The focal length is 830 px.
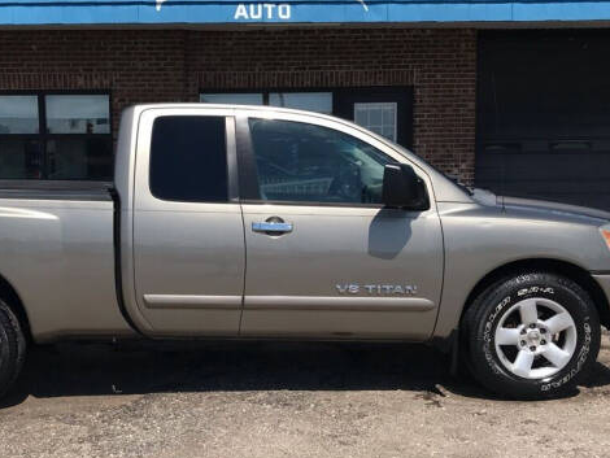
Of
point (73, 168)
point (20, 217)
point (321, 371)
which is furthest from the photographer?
point (73, 168)

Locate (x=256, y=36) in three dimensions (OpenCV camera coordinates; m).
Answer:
(-0.70, -2.73, 11.98)

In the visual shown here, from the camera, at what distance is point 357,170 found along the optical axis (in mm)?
5249

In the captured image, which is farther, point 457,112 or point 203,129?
point 457,112

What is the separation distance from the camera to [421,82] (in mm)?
12217

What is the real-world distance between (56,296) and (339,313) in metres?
1.72

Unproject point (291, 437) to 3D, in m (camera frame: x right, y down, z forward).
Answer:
(-0.07, 1.15, 4.55)

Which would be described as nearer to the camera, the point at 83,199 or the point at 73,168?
the point at 83,199

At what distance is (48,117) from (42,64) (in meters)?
0.75

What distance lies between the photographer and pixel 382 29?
12084 mm

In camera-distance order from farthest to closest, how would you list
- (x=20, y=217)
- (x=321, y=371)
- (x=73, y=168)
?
1. (x=73, y=168)
2. (x=321, y=371)
3. (x=20, y=217)

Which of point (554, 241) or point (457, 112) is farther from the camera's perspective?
point (457, 112)

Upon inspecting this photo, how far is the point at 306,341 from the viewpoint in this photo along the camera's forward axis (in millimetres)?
5252

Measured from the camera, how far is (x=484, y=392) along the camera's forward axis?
5.46 metres

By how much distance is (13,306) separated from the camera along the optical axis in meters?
5.01

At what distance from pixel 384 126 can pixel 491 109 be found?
1578mm

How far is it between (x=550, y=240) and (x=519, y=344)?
663 mm

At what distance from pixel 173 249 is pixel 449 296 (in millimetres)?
1711

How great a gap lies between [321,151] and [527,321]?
1.64 meters

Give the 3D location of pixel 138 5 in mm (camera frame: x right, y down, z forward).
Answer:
(-2123, -2834, 10576)

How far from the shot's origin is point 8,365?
4838 mm

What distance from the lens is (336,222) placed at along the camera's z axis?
5.08 metres

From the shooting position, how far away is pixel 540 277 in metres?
5.25
